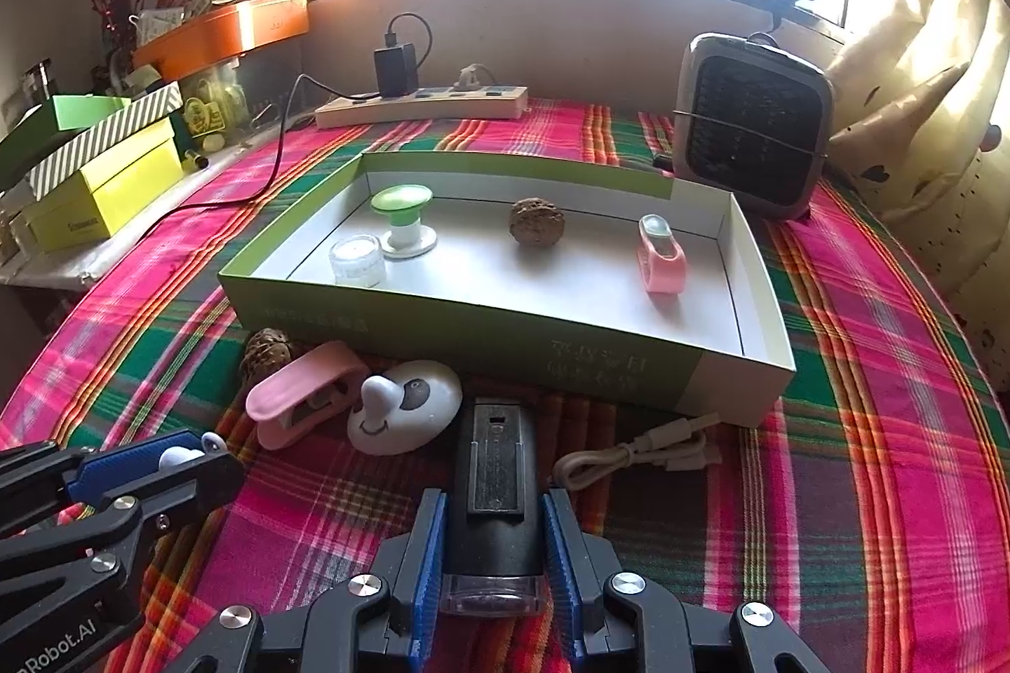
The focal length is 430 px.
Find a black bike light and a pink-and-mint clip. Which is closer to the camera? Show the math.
Black bike light: at (494, 532), depth ≈ 10.5 cm
Pink-and-mint clip: at (315, 387), depth ≈ 14.2 cm
Depths: 10.5 < 14.2
Answer: black bike light
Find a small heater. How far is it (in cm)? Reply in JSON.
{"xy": [752, 111], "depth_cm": 20.9}
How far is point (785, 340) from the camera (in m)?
0.130
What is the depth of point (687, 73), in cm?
22.1
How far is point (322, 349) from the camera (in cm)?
15.4
